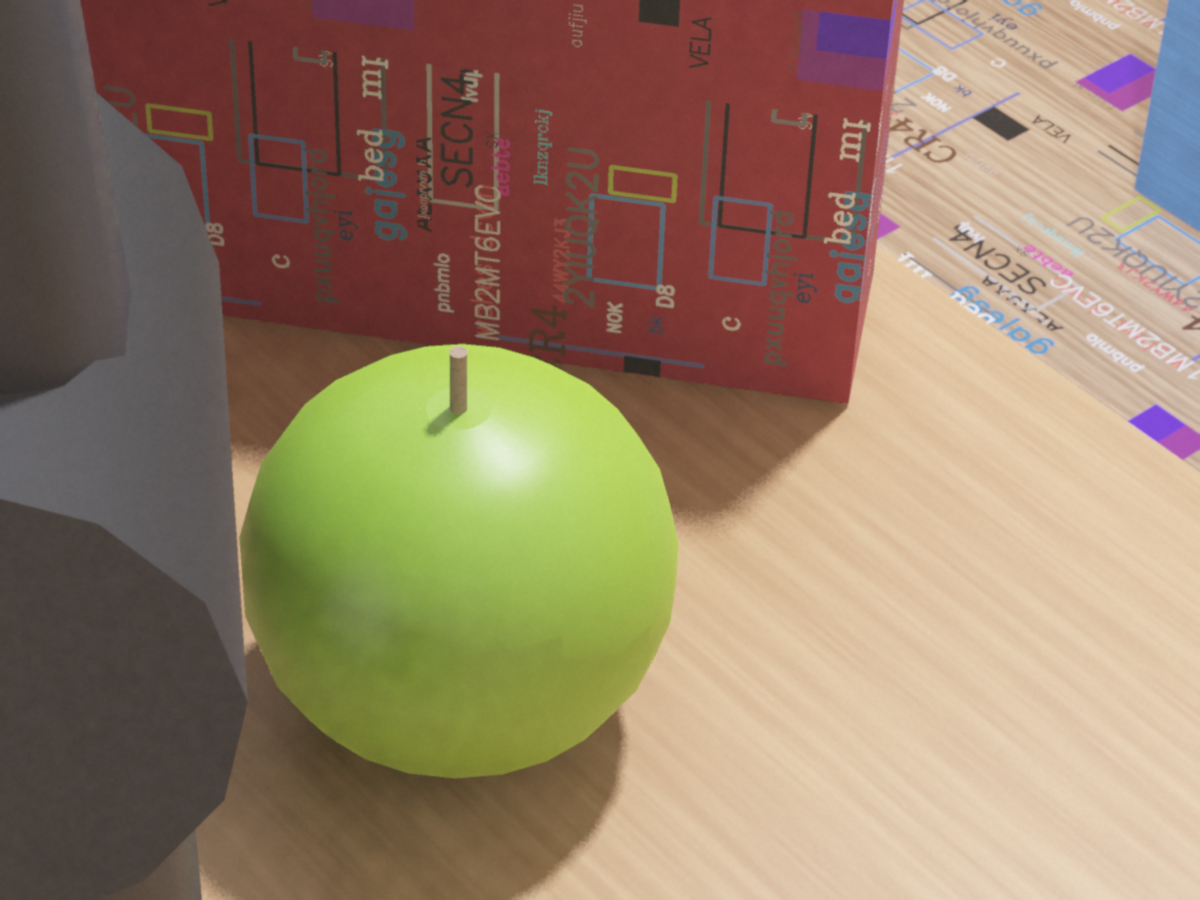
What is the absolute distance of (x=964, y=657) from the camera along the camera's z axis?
1.527ft

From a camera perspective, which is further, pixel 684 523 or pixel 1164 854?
pixel 684 523

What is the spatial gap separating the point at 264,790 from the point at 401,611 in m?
0.05

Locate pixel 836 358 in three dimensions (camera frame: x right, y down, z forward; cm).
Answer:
(4.0, -1.5, 50.2)

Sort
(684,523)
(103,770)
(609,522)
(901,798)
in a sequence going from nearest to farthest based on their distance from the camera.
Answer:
1. (103,770)
2. (609,522)
3. (901,798)
4. (684,523)

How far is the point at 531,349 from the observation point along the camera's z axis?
1.684 feet

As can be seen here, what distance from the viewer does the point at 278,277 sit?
51.3cm

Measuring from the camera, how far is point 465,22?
1.547 ft

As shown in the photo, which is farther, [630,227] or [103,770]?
[630,227]

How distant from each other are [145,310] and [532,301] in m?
0.24

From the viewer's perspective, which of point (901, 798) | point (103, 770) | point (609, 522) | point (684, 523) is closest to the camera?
point (103, 770)

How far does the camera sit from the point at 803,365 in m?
0.51

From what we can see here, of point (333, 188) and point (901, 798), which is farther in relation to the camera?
point (333, 188)

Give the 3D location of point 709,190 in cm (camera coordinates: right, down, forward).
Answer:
(1.8, -4.2, 48.4)

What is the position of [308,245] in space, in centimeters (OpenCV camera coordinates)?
(-4.9, -3.5, 50.7)

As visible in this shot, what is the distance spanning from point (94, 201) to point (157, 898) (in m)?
0.08

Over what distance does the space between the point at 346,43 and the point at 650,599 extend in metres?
0.11

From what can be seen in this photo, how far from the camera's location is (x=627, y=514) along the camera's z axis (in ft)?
1.37

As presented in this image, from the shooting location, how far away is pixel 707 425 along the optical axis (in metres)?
0.50

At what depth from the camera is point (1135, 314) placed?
1998mm

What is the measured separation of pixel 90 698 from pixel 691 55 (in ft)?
0.77

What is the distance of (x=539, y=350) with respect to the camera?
0.51m

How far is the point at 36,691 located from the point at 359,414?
0.17 meters
